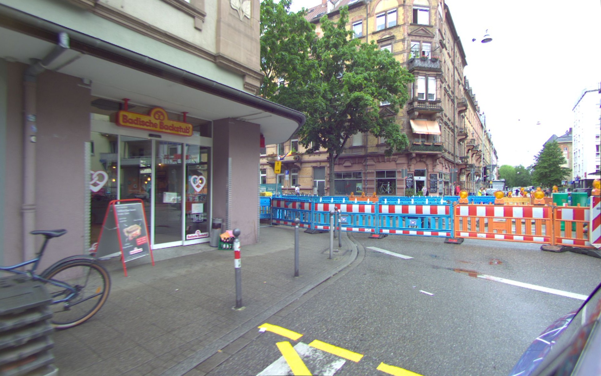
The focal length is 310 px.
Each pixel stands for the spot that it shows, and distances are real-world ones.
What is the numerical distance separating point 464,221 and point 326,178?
18525mm

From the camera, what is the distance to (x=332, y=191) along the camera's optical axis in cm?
2556

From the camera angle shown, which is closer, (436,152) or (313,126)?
(313,126)

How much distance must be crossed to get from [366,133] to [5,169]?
90.8 ft

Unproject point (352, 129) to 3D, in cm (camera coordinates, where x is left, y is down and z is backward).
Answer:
(-439, -413, -2441)

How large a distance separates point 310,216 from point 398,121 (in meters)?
14.6

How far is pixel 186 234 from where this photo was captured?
7.73 metres

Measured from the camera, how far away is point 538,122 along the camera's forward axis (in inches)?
1292

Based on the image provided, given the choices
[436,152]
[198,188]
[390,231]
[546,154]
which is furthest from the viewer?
[546,154]

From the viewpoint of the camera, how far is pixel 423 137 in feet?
92.3

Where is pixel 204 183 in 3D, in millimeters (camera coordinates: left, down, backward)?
(2180, -25, -7336)

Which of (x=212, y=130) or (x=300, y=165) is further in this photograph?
(x=300, y=165)

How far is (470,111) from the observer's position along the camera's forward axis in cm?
4853

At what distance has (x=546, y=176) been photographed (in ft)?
241

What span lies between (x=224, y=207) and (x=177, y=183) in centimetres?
599

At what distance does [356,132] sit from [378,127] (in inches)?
99.4

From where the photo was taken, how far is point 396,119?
90.3 ft

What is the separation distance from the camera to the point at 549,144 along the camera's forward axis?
7271cm

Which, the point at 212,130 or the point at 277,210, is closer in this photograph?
the point at 212,130

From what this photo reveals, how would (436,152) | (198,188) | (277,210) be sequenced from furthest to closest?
(436,152) > (277,210) > (198,188)

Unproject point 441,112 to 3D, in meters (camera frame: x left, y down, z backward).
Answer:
(-13.25, -6.33, -28.43)

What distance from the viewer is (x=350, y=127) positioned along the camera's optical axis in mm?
24949

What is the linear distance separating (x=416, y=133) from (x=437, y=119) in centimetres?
203
